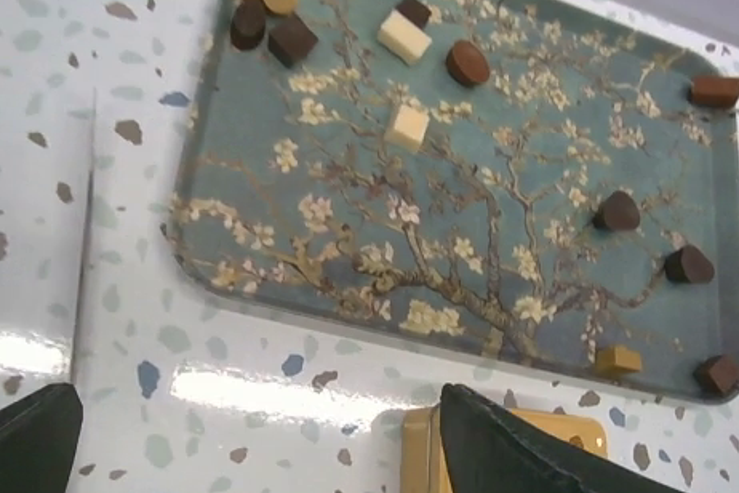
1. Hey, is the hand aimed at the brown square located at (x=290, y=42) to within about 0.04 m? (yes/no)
no
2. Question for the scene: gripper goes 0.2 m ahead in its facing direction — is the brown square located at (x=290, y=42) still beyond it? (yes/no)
yes
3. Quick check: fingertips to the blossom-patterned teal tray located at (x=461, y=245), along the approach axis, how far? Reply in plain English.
In the gripper's forward direction, the gap from the tips to the blossom-patterned teal tray measures 0.235 m.
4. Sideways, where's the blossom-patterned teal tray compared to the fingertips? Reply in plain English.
The lateral shift required before the jaws line up with the blossom-patterned teal tray is 0.129 m right.
